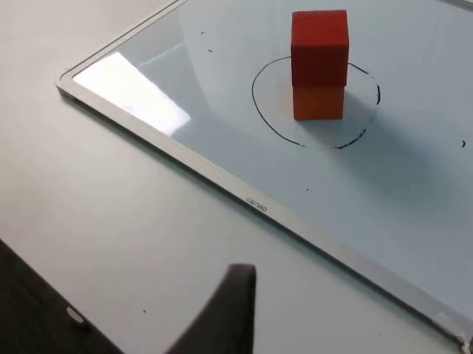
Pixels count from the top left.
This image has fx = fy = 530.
1. Could a parallel gripper set to 100 millimetres close around the red cube seen at (x=320, y=31)?
yes
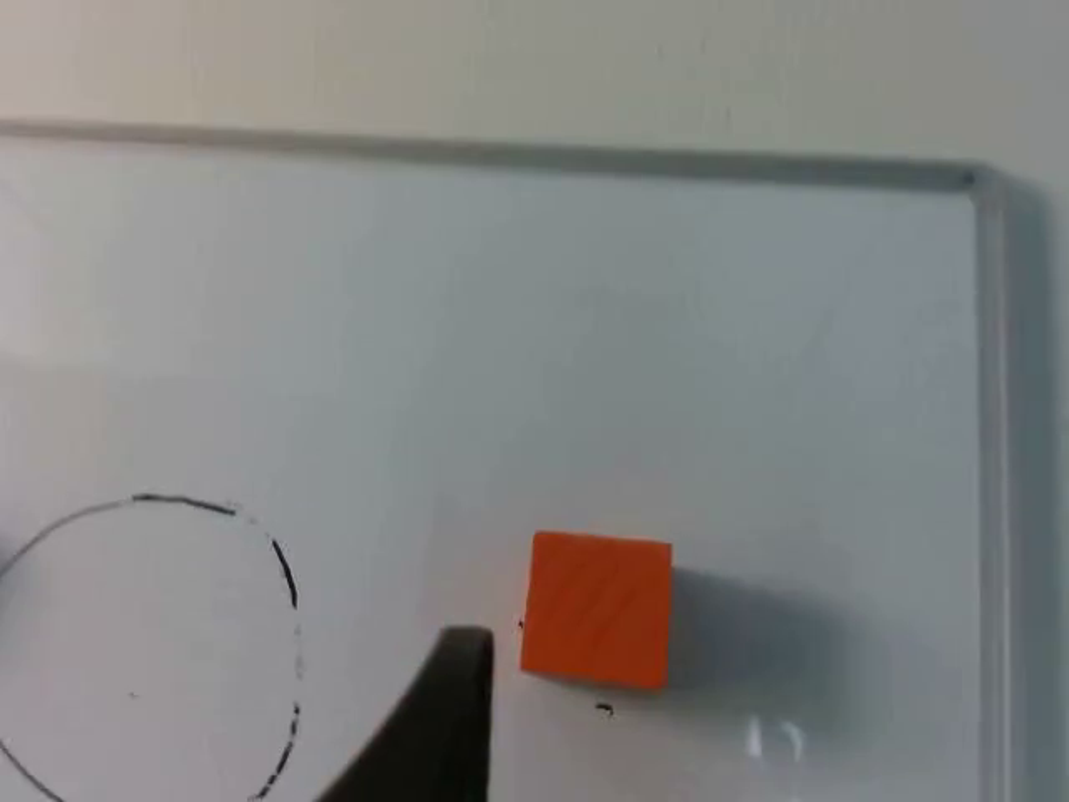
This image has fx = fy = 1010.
2. Could a parallel gripper set to 100 millimetres close around the bright orange solid cube seen at (x=598, y=593)?
yes
